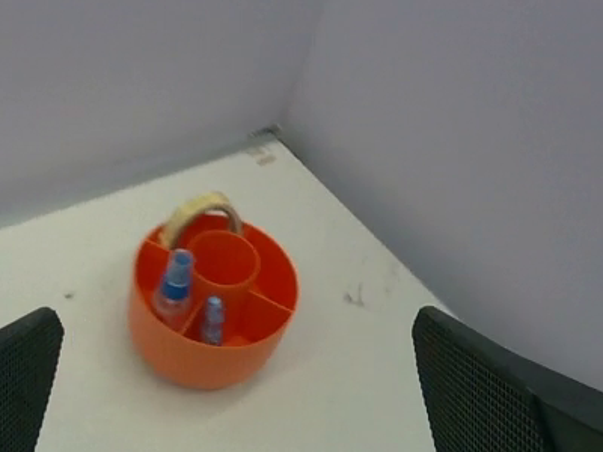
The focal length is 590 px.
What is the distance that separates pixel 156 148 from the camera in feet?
2.358

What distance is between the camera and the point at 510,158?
2.066 ft

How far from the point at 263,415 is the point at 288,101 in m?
0.467

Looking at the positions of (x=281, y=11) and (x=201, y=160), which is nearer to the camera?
(x=281, y=11)

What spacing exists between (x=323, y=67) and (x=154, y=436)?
0.506 m

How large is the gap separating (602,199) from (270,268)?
0.322 metres

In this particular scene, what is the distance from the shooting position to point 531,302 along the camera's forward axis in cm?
66.2

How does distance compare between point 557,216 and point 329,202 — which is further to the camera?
point 329,202

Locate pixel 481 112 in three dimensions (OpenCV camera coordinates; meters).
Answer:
(0.188, -0.119, 0.637)

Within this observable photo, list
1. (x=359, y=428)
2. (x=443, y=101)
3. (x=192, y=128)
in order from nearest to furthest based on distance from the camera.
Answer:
1. (x=359, y=428)
2. (x=443, y=101)
3. (x=192, y=128)

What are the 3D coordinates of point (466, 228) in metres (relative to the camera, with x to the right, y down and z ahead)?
(0.190, 0.003, 0.695)

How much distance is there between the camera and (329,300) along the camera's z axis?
0.652 meters

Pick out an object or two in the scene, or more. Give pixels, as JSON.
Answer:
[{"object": "tan rubber band", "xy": [202, 208]}]

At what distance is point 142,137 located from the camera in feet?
2.264

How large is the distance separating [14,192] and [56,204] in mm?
47

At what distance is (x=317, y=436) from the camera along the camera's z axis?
20.98 inches

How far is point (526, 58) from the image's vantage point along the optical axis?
0.586 m

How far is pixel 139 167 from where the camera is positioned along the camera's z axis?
71.6 cm
